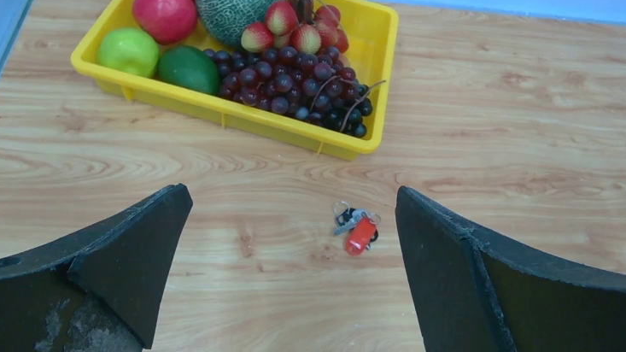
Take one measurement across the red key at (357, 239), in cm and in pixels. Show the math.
Real size ~ 4.8 cm
Edges: (348, 253), (372, 220)
Size in the image = sqrt((372 - 348)**2 + (253 - 220)**2) = 41 px
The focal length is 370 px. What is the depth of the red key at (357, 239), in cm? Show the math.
Distance from the camera = focal length * real size / size in the image = 370 * 4.8 / 41 = 43.3 cm
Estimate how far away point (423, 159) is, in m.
0.494
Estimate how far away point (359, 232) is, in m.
0.423
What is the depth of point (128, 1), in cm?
48.6
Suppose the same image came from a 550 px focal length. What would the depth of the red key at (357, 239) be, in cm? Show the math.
Distance from the camera = focal length * real size / size in the image = 550 * 4.8 / 41 = 64.4 cm
